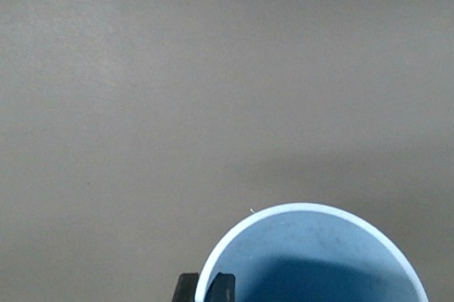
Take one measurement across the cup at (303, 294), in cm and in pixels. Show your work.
Actual span ≈ 8.1 cm
Edges: (196, 292), (426, 298)
Span in pixels = √((426 − 196)² + (298 − 292)²) = 230 px
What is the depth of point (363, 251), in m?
0.167
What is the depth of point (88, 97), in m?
0.467
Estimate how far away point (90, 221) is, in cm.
49.3
